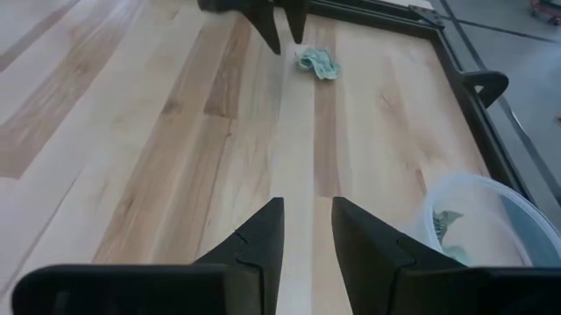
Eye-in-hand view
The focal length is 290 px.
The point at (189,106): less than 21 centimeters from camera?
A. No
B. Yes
A
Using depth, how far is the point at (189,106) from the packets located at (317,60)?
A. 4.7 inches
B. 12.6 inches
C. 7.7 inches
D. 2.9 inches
C
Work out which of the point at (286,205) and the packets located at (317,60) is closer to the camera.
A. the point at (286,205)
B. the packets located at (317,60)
A
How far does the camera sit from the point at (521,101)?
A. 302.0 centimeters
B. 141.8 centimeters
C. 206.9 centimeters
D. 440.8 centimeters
C
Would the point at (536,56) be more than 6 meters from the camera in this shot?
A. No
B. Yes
A
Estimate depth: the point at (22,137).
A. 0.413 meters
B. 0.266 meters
B
